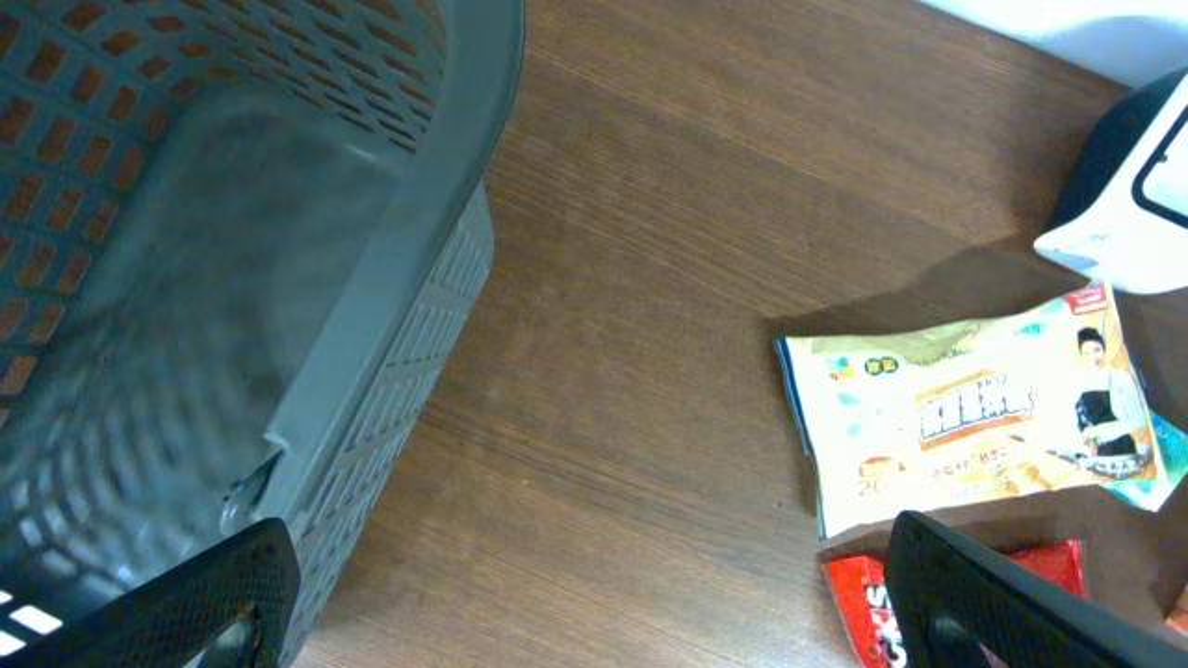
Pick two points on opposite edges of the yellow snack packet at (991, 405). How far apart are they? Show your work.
Real size ≈ 20.9 cm
Opposite edges: (802, 439), (1136, 380)
Size in the image = √((1136 − 802)² + (439 − 380)²) = 339 px
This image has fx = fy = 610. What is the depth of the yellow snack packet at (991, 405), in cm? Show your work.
Depth = focal length × real size ÷ size in the image = 610 × 20.9 ÷ 339 = 37.6 cm
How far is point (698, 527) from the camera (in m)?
0.417
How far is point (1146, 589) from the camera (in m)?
0.415
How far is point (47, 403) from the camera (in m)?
0.390
